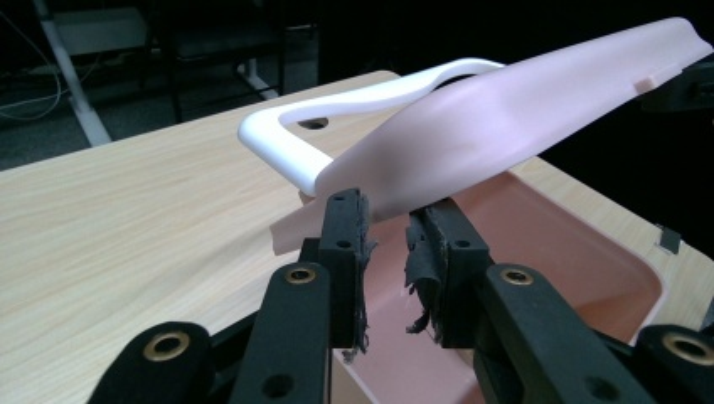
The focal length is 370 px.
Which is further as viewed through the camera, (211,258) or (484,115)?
(211,258)

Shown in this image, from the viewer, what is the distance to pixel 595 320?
0.29 meters

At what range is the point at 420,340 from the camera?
12.76 inches

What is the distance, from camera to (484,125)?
0.09 metres

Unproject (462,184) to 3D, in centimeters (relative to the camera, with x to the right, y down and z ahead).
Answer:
(2.7, -0.4, 9.1)

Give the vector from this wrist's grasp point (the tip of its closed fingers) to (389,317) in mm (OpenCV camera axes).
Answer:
(21, 100, 222)

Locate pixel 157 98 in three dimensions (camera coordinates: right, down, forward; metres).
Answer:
(-0.909, -0.472, 1.665)

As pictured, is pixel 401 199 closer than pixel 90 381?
Yes

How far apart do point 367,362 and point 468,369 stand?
0.09 meters

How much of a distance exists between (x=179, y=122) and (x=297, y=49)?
3.973 ft

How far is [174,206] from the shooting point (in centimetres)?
40.1

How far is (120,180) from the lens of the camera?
416mm

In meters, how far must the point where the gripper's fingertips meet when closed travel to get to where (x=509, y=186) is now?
0.23

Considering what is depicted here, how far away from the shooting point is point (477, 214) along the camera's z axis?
0.33m

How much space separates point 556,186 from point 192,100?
1.62 m

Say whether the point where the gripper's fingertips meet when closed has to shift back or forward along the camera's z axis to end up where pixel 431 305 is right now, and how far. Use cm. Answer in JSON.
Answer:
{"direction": "back", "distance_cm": 3.0}

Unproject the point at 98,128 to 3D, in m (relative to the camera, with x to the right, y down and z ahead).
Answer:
(-0.996, -0.281, 1.403)

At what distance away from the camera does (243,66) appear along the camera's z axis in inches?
74.81

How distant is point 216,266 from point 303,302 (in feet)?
1.04

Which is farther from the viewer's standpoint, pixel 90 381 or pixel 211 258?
pixel 211 258

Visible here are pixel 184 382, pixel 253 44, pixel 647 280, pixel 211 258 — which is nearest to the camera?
pixel 184 382

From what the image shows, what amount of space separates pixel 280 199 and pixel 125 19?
1.39 meters

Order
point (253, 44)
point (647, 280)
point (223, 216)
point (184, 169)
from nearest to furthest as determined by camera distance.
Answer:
point (647, 280) < point (223, 216) < point (184, 169) < point (253, 44)

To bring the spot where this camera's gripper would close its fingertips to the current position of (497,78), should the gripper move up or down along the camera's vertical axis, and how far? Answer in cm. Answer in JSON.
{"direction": "up", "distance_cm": 3.8}

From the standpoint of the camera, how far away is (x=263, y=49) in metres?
1.28

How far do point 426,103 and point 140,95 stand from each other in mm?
1926

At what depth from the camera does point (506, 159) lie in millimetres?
89
